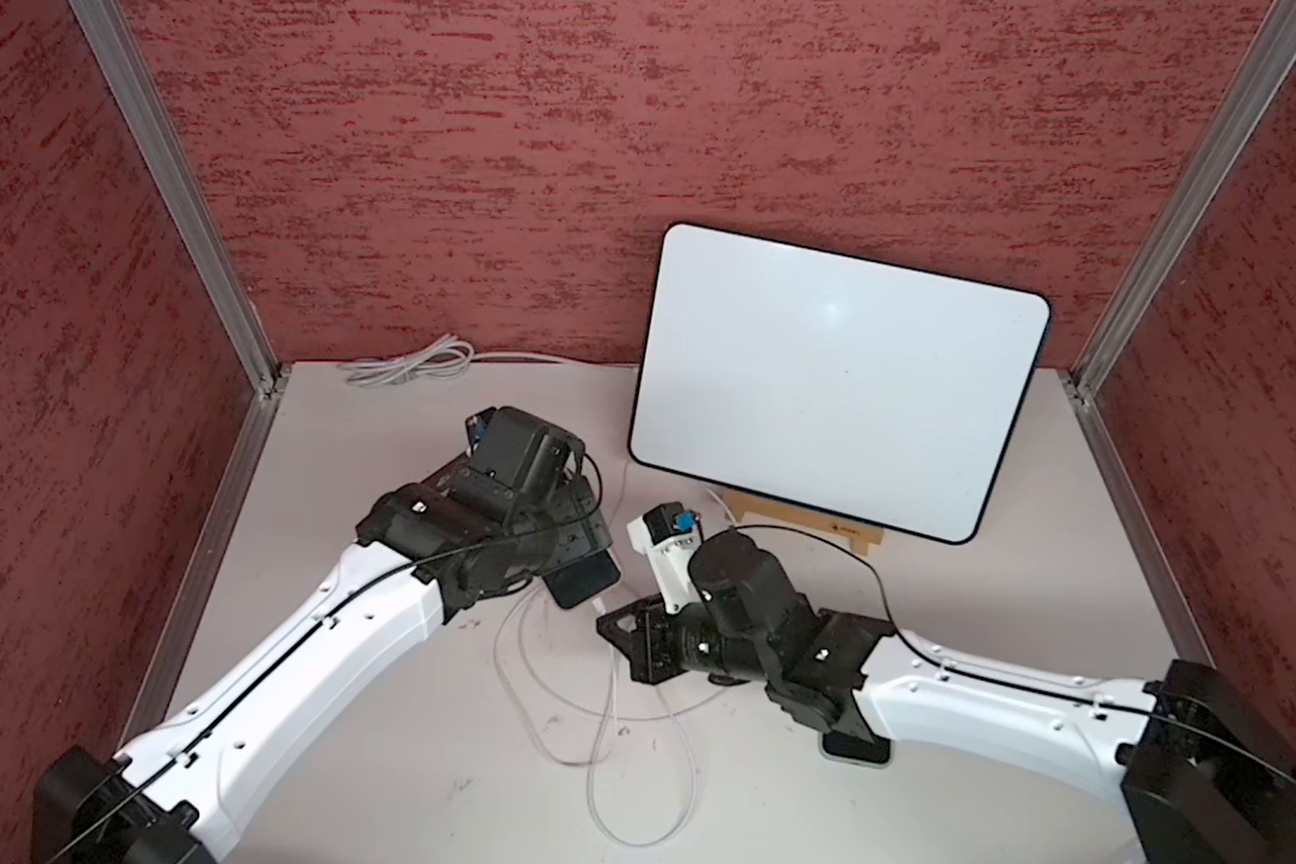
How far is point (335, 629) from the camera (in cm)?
48.7
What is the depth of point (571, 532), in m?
0.71
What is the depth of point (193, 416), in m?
1.09
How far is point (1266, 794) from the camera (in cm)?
46.8
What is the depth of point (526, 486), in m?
0.61
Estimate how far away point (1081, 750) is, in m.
0.48
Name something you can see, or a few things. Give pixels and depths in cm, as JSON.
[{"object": "white board black frame", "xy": [855, 387], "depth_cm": 91.8}, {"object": "white power strip cord", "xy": [447, 350], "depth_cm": 121.2}, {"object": "wooden board stand", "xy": [860, 539], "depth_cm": 102.2}]
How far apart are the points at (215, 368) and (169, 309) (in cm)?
13.3
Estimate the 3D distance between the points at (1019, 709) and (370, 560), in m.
0.40
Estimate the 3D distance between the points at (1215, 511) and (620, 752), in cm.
74.0
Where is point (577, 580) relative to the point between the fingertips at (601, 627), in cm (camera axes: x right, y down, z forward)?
-2.2, -4.5, -0.5
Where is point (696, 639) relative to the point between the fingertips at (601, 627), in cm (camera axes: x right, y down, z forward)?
8.3, -1.2, -10.6
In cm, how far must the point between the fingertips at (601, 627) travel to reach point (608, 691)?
14.4
